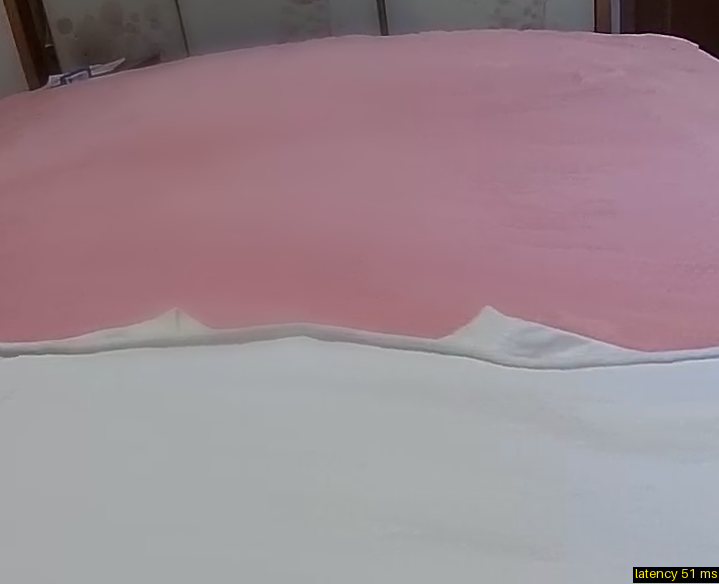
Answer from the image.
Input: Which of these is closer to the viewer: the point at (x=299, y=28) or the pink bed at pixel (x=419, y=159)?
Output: the pink bed at pixel (x=419, y=159)
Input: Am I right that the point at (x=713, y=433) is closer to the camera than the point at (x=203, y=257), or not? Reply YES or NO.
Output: YES
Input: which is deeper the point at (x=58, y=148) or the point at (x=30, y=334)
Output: the point at (x=58, y=148)
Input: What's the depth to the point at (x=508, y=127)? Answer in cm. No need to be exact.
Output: 61 centimetres
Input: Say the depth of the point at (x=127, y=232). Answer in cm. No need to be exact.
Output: 49 centimetres
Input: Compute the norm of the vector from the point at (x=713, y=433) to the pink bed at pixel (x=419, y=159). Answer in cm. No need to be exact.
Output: 37 centimetres
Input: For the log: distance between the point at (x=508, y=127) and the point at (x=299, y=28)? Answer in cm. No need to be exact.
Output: 162 centimetres
